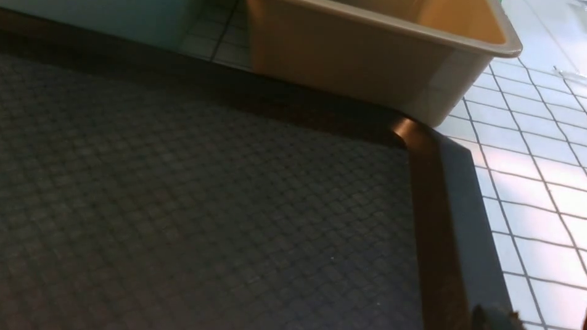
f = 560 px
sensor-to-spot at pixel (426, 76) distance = 395 mm.
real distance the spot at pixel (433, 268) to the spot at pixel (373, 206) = 65 mm.
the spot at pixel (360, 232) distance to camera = 321 mm.
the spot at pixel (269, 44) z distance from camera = 402 mm.
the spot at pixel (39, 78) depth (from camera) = 394 mm.
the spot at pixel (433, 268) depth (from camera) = 291 mm.
